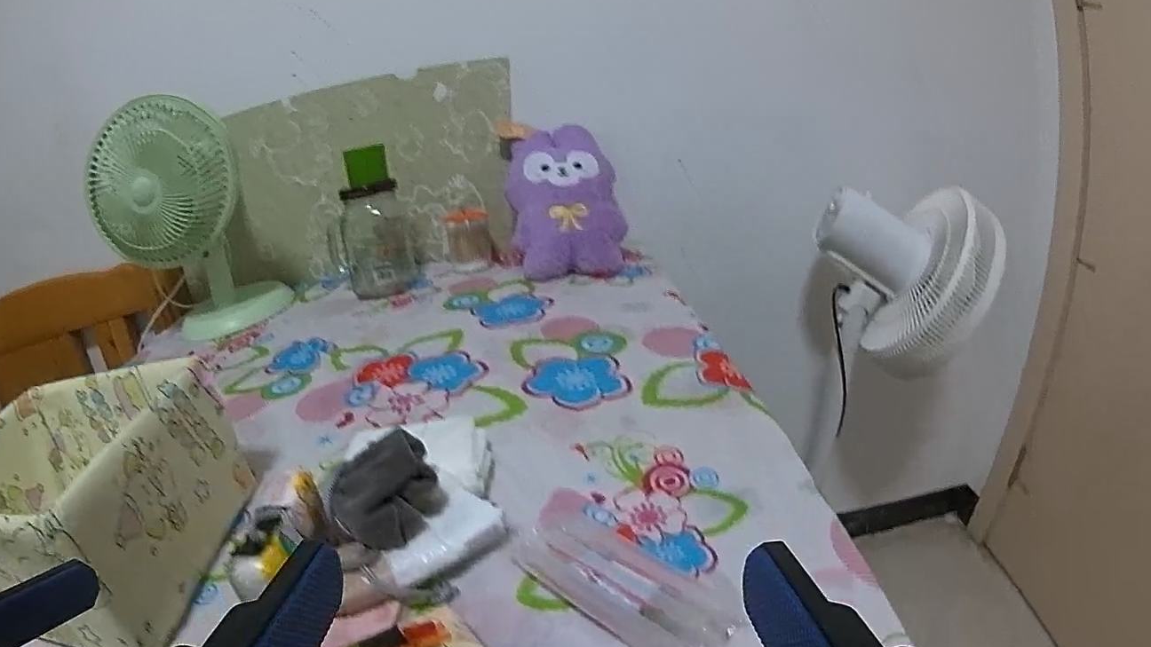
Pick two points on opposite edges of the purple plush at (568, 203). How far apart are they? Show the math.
Physical size ≈ 13.2 cm
Edge pixels: (510, 213), (616, 195)
Size in the image = √((616 − 510)² + (213 − 195)²) = 108 px
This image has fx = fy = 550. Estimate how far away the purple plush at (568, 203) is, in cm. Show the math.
Depth = focal length × physical size / size in the image = 550 × 13.2 / 108 = 67.2 cm
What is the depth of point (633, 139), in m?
0.699
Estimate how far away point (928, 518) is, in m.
1.112
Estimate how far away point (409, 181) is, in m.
0.716
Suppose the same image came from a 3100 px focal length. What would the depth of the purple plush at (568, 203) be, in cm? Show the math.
Depth = focal length × physical size / size in the image = 3100 × 13.2 / 108 = 378.9 cm
